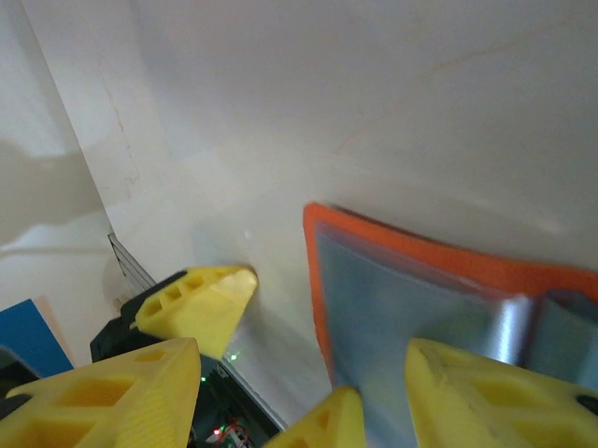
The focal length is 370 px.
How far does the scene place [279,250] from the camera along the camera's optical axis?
169 mm

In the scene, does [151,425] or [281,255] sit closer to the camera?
[151,425]

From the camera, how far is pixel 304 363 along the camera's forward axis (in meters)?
0.201

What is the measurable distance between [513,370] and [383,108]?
67 millimetres

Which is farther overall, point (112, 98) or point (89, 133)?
point (89, 133)

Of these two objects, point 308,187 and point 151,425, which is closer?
point 151,425

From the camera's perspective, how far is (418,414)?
8.5cm

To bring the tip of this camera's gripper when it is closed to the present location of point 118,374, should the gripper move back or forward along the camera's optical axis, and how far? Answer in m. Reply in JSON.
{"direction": "back", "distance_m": 0.022}

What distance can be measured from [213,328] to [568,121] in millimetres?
185

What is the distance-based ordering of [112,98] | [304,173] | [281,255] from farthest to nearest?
[112,98], [281,255], [304,173]

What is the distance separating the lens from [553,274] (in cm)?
7.6

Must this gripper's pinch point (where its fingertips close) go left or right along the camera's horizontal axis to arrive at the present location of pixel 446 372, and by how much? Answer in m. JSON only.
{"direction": "right", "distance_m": 0.028}

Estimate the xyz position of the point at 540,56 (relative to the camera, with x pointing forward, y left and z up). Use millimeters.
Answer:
(66, -44, 31)

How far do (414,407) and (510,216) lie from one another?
51 mm

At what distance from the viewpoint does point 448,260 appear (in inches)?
3.59

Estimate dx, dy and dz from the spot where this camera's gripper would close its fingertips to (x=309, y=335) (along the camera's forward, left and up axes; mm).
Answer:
(88, -5, -22)

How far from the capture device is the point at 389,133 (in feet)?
0.321

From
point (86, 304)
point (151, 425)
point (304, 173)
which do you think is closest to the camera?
point (151, 425)

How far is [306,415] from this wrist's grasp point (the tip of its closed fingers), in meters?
0.048

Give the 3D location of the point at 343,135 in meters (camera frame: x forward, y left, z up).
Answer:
(0.111, -0.014, 0.027)

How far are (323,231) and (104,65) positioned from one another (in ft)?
0.737

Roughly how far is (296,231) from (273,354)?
4.50 inches

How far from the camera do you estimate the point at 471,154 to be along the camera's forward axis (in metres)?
0.083

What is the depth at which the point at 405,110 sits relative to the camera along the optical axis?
0.299 ft

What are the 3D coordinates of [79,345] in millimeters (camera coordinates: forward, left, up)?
(590, 352, -198)

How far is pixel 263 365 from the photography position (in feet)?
0.834

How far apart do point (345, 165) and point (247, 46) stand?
5.6 centimetres
